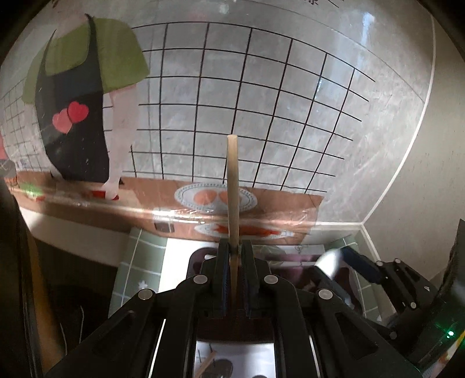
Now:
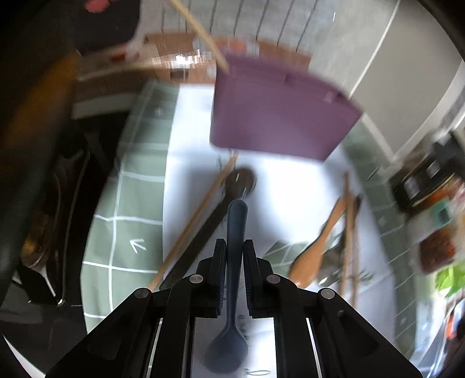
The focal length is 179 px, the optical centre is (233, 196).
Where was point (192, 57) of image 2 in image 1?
[176, 211]
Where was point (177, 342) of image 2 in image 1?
on the gripper
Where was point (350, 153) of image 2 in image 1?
hidden
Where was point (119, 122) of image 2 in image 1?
[106, 286]
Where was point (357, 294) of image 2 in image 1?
out of view
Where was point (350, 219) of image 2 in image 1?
out of view
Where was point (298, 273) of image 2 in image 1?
out of view
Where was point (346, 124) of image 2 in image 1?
hidden
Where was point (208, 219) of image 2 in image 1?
out of view
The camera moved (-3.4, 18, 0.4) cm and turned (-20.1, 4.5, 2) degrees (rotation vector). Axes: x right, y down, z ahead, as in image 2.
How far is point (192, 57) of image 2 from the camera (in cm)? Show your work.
In image 1: (176, 211)
Lens distortion: too large to triangulate
Depth ≈ 24.1 cm
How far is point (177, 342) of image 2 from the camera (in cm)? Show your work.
In image 1: it moves with the camera, so can't triangulate
Depth ≈ 4.2 cm
